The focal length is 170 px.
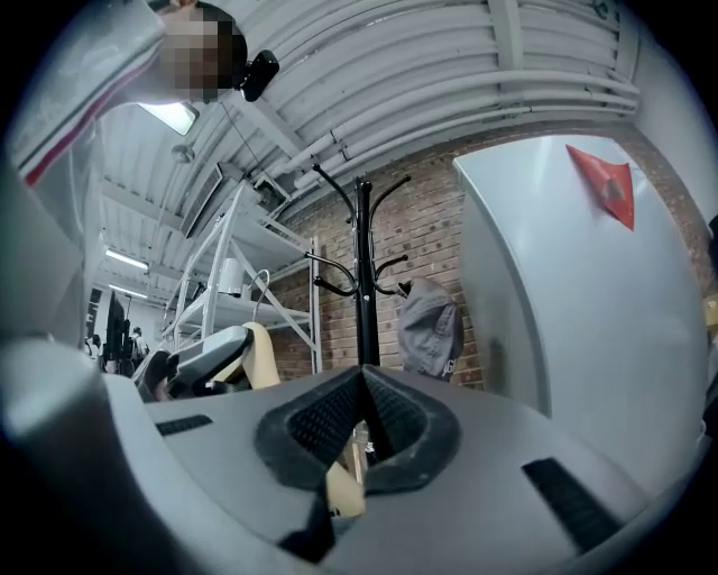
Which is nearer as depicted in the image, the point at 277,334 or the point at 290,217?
the point at 277,334

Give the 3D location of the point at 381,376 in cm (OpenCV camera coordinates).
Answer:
(1.3, 5.4, 9.2)

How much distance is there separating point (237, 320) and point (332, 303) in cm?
66.0

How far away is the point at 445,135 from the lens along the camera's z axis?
3.224 ft

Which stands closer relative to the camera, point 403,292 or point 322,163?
point 403,292

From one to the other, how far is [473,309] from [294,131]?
184.4cm

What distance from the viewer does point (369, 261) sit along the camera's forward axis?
405 millimetres

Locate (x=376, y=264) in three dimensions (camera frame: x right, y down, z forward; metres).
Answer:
(0.098, -0.120, 1.014)

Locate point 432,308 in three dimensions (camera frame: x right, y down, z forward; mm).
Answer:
(126, 41, 281)

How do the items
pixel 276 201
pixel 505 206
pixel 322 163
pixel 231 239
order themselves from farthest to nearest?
pixel 276 201 → pixel 322 163 → pixel 231 239 → pixel 505 206

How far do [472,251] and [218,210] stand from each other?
2192 mm

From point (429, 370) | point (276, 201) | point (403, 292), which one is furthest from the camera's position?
point (276, 201)

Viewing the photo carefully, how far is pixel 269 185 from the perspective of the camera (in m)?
1.355

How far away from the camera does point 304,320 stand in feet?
3.309

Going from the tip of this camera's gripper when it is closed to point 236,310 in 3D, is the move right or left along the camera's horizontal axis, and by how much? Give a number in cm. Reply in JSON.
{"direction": "left", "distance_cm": 62.4}

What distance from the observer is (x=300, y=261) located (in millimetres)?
1216

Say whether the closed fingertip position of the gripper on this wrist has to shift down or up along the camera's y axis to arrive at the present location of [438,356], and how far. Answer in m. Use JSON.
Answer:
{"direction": "down", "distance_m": 0.074}

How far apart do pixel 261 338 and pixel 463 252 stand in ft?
1.862

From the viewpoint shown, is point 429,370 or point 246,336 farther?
point 429,370

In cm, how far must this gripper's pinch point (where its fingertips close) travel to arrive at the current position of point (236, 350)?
10.8

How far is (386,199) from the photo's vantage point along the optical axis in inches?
44.03

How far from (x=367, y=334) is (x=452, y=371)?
198 mm

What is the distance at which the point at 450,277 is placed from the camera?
790 millimetres

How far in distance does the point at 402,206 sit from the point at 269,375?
1143mm

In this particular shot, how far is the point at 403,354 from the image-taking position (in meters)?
0.291

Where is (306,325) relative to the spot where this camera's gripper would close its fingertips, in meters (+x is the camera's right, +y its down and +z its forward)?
(-0.329, 0.203, 0.921)

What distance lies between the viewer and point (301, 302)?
4.052ft
